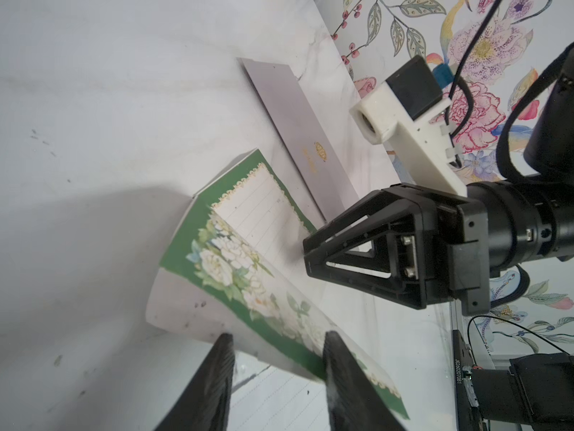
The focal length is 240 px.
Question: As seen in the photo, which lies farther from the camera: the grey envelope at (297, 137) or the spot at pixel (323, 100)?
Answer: spot at pixel (323, 100)

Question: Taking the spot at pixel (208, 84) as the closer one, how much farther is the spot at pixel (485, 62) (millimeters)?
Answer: 309

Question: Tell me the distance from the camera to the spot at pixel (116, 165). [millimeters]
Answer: 116

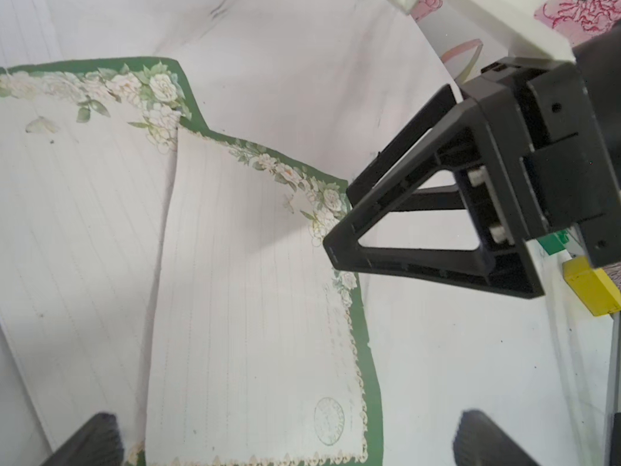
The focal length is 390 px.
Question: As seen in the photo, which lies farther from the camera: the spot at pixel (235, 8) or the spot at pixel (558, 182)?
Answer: spot at pixel (235, 8)

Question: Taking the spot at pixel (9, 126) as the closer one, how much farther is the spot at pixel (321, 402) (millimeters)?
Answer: 45

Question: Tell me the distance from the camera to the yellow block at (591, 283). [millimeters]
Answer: 460

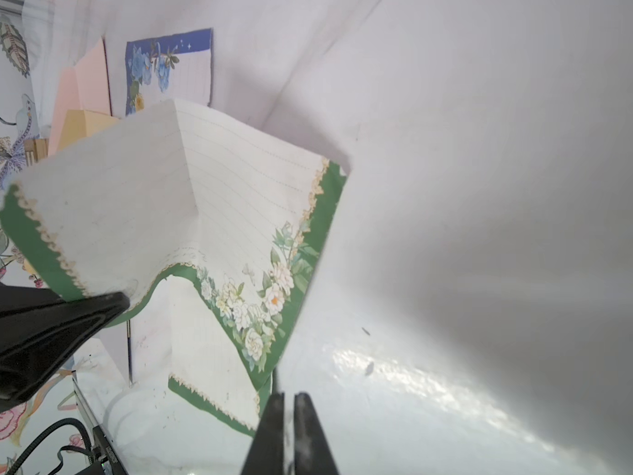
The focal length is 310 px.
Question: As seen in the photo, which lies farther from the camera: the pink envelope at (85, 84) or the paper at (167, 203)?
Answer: pink envelope

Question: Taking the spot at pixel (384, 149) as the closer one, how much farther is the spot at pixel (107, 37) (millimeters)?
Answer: 150

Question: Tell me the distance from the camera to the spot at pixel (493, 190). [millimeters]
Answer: 92

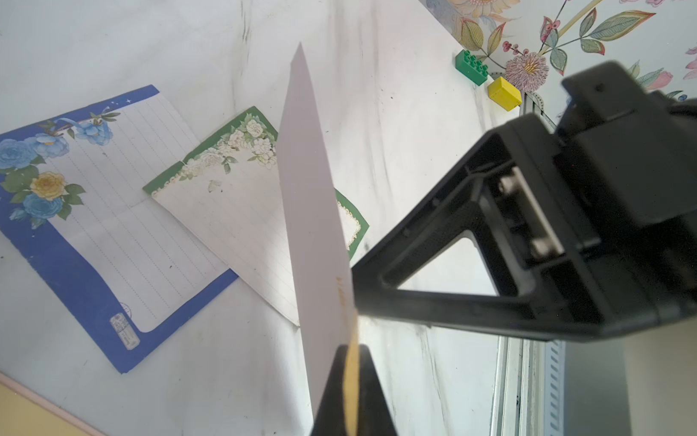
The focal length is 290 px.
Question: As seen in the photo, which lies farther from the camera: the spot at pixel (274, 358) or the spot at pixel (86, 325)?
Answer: spot at pixel (274, 358)

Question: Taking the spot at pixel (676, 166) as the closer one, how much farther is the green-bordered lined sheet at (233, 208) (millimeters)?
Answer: 180

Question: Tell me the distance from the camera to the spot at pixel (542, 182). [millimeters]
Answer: 91

